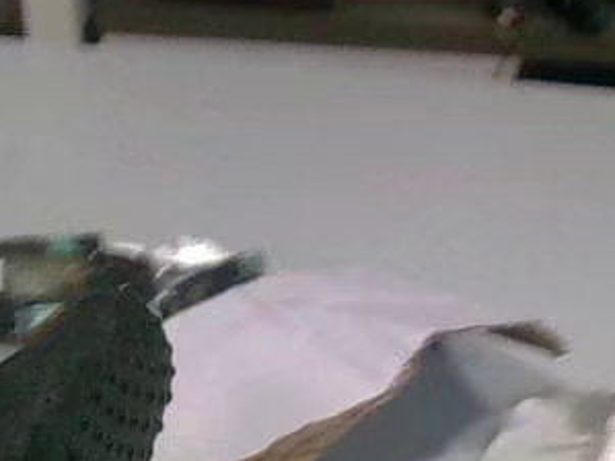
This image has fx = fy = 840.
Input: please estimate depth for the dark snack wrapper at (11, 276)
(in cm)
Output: about 28.7 cm
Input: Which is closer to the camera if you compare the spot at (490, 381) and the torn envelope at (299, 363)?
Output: the torn envelope at (299, 363)
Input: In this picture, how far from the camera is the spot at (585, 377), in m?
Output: about 0.291 m
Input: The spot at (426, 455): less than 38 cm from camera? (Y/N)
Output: Y
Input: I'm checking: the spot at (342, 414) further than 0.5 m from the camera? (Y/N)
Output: N
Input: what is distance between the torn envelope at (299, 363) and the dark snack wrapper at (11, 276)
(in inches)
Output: about 4.3 in
